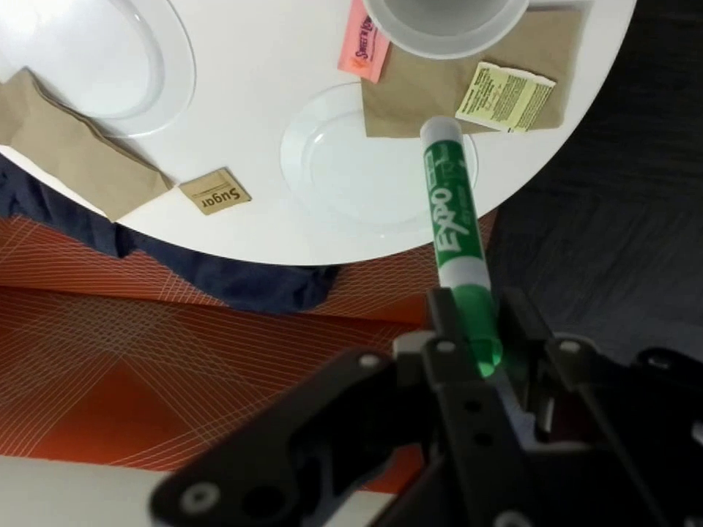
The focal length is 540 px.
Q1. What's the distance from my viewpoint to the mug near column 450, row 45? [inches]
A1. The depth of the mug near column 450, row 45 is 11.8 inches.

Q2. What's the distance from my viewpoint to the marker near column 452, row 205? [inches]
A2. The depth of the marker near column 452, row 205 is 7.8 inches.

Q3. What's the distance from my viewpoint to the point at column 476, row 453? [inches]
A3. The depth of the point at column 476, row 453 is 3.3 inches.

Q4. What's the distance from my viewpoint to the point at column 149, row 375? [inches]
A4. The depth of the point at column 149, row 375 is 43.7 inches.

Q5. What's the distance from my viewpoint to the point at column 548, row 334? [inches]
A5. The depth of the point at column 548, row 334 is 5.2 inches.

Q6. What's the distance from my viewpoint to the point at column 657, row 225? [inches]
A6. The depth of the point at column 657, row 225 is 60.4 inches.

